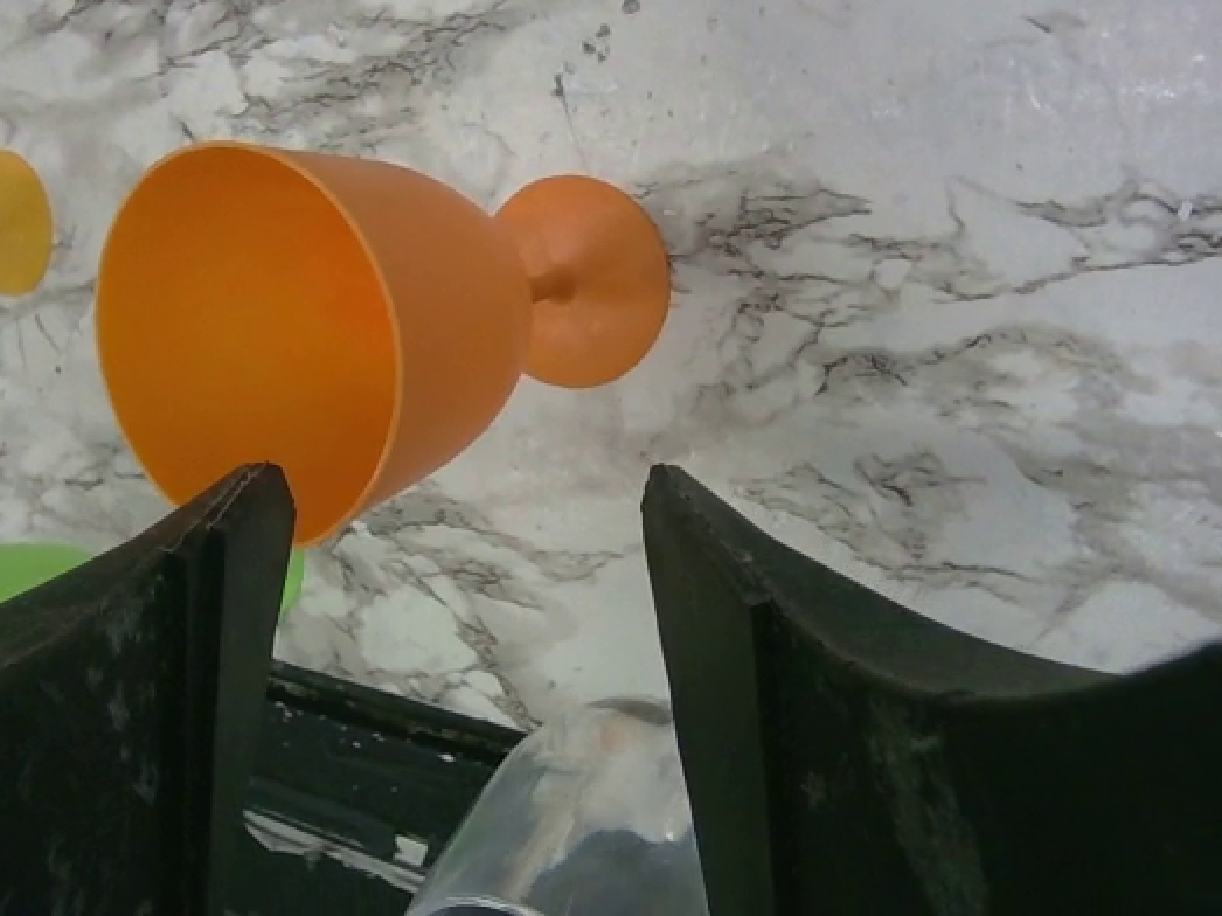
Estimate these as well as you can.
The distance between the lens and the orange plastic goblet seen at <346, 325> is 0.242 meters.
